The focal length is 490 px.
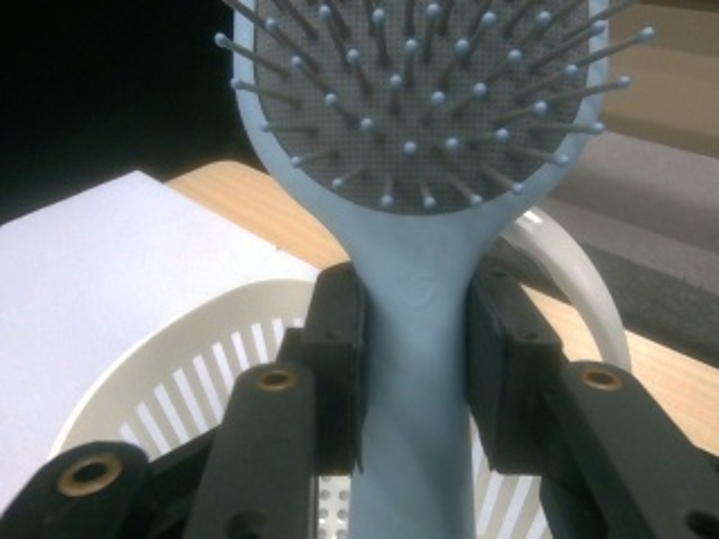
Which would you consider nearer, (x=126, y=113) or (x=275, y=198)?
(x=275, y=198)

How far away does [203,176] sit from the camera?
50.0 centimetres

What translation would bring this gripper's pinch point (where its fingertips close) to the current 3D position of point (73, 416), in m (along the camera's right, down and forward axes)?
(-0.091, 0.035, 0.025)

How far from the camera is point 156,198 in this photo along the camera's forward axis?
0.436 m

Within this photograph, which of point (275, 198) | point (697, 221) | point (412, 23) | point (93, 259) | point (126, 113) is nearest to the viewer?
point (412, 23)

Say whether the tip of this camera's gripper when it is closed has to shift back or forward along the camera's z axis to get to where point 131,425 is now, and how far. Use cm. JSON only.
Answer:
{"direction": "forward", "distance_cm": 4.5}

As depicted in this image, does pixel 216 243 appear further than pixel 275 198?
No

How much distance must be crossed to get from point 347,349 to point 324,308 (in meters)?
0.012

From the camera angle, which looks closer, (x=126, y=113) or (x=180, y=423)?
(x=180, y=423)

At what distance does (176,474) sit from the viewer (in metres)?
0.066

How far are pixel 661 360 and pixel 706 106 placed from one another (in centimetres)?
119.7

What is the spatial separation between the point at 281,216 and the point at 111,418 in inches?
11.89

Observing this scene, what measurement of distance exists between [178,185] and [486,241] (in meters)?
0.453

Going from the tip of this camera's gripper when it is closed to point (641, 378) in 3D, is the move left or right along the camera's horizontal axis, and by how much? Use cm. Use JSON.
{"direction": "right", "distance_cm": 16.2}

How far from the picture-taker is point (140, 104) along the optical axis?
0.551 metres

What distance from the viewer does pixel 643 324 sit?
1231mm

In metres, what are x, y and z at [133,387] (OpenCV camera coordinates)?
(-0.071, 0.037, 0.155)

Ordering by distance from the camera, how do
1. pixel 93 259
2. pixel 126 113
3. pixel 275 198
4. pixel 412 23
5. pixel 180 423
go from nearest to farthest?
pixel 412 23 < pixel 180 423 < pixel 93 259 < pixel 275 198 < pixel 126 113

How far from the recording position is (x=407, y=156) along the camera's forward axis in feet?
0.280

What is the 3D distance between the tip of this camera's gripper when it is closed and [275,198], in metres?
0.370

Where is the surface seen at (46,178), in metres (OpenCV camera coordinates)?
(-0.321, -0.094, 0.503)

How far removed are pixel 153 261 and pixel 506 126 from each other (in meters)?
0.335

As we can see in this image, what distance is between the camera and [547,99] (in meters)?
0.082

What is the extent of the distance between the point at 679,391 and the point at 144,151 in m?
0.568

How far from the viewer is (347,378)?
76 millimetres

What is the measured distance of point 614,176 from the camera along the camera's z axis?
1.798 m

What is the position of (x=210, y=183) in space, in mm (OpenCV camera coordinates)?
(-148, -86, 488)
